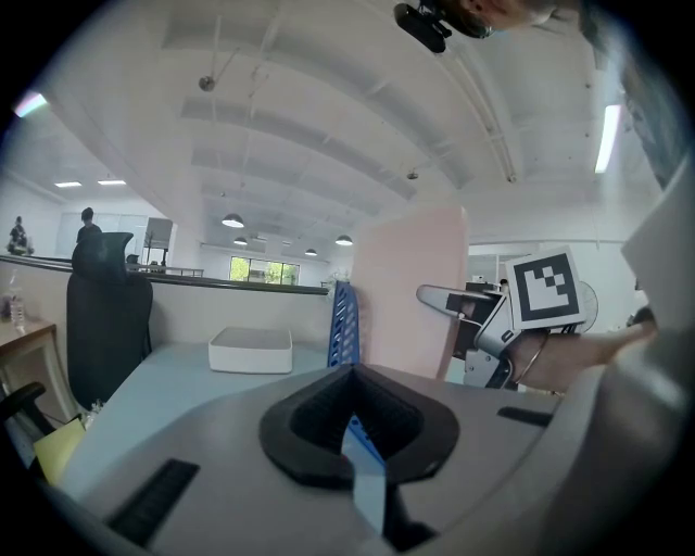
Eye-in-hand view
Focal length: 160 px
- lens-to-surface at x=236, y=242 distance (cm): 555
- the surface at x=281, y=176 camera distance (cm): 352
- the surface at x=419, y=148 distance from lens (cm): 222
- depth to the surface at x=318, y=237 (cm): 618
